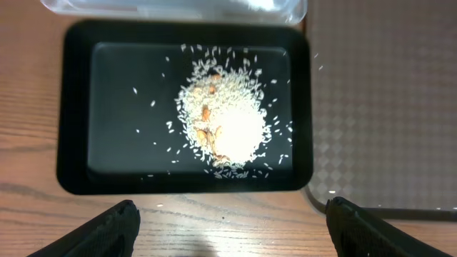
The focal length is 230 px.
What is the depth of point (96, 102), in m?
0.277
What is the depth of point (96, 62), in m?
0.280
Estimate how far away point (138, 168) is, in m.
0.276
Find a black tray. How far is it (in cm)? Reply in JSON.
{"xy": [113, 161], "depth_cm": 27.4}
